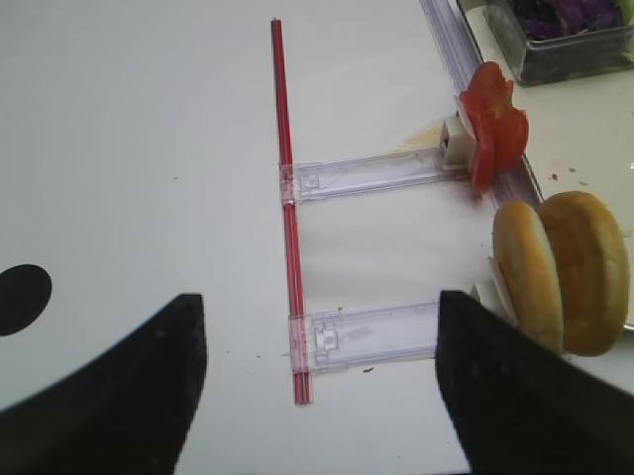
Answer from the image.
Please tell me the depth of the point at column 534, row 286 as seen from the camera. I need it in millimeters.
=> About 240 mm.
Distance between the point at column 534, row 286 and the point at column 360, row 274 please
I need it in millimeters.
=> About 140 mm.
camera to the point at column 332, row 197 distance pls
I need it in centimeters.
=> About 39.8 cm.
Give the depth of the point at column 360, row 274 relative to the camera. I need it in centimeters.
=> About 35.7 cm.
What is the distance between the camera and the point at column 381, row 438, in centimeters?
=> About 29.8 cm.
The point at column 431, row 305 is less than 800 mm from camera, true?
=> Yes.
